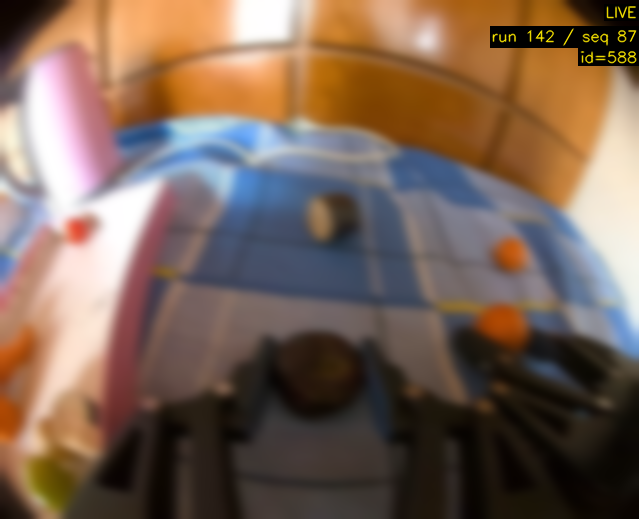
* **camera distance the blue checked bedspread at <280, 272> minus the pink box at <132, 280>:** 52 mm
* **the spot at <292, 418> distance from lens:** 101 mm
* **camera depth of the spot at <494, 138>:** 327 mm
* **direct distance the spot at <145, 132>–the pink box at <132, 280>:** 377 mm
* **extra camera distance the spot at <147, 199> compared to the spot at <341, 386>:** 62 mm
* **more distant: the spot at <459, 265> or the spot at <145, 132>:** the spot at <145, 132>
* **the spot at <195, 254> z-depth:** 164 mm
